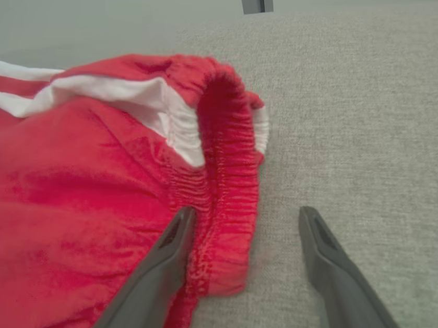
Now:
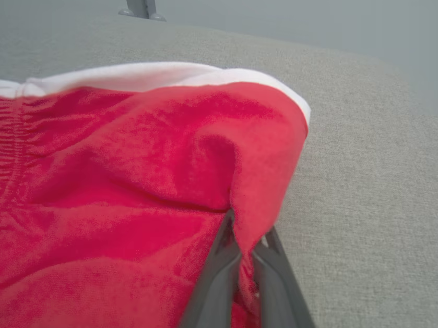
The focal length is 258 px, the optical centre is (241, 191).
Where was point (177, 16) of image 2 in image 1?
[295, 10]
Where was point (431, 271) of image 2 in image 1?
out of view
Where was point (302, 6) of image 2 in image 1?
out of view
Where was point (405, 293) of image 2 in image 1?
out of view
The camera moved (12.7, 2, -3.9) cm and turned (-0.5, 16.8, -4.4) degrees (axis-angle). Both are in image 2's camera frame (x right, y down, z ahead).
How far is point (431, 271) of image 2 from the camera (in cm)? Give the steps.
Same point in image 1: out of view, so can't triangulate
Depth ≈ 14.8 cm
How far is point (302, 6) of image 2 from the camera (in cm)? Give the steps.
Same point in image 1: out of view, so can't triangulate
Depth ≈ 52.8 cm
